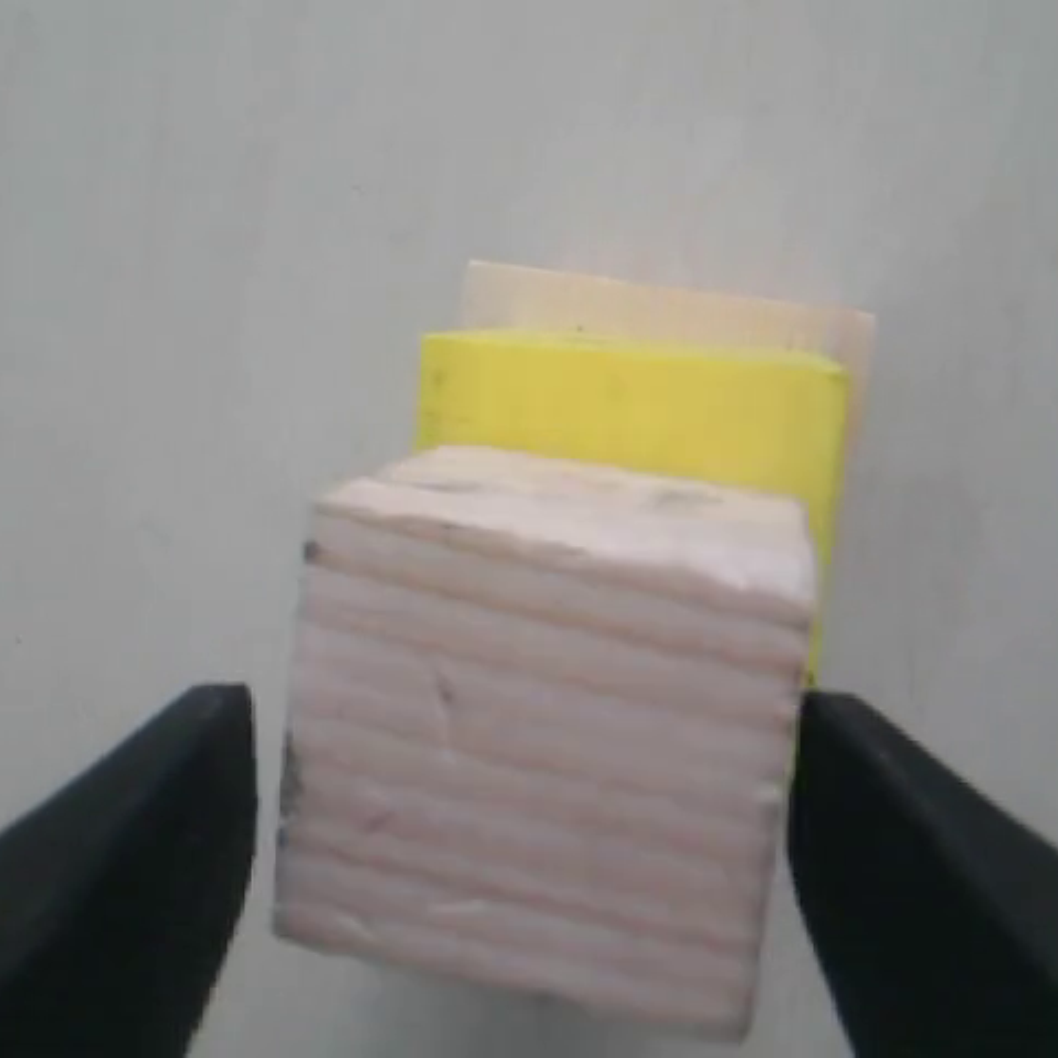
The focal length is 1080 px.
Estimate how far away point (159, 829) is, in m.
0.092
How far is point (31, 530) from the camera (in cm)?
33.8
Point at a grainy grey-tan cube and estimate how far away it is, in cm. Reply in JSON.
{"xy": [541, 752], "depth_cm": 10.0}
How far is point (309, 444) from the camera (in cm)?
31.2
